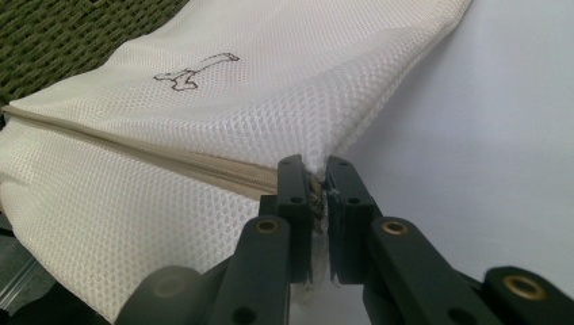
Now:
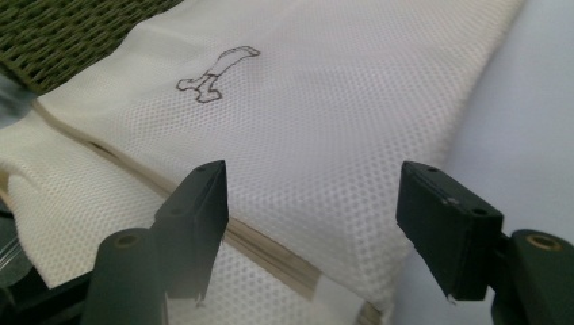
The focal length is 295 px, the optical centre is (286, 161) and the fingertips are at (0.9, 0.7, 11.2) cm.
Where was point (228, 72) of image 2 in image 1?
[206, 70]
